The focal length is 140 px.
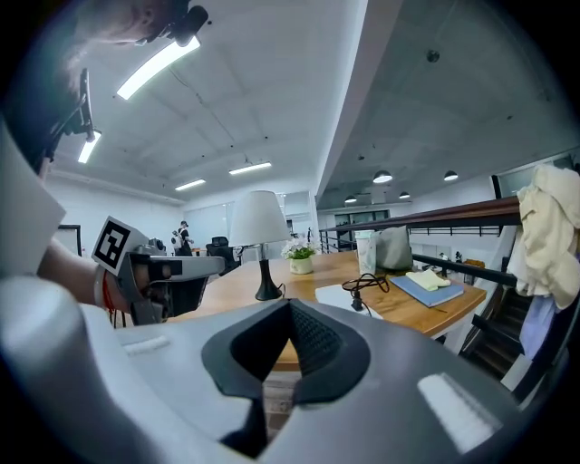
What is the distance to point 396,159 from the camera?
3.73 m

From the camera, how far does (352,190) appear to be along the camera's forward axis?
565.5 cm

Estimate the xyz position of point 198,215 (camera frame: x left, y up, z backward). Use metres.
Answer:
(3.612, 0.662, -4.755)

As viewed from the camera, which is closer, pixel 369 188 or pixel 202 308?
pixel 202 308

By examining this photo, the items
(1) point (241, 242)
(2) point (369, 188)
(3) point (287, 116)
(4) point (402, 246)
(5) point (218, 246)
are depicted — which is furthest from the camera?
(2) point (369, 188)

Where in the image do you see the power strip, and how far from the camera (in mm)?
(341,293), 358 mm

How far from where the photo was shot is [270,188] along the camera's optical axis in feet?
14.74

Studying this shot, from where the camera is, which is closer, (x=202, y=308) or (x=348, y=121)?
(x=202, y=308)

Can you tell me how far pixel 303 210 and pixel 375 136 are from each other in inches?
128.71

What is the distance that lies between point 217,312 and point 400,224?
3.186 feet

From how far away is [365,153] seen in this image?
3.62m

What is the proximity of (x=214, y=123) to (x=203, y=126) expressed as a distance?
290 millimetres

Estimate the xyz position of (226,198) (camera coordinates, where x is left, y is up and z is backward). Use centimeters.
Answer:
(233.0, 124.1, -463.2)

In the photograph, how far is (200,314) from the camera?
13.72 inches

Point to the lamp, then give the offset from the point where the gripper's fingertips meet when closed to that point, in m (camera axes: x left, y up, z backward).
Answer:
[257,217], offset (0.086, 0.094, -0.280)

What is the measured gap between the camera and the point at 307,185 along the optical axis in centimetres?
437.5

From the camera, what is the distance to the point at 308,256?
70.7 cm

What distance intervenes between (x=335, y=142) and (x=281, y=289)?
1986 millimetres

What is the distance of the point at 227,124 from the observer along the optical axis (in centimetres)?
263.4
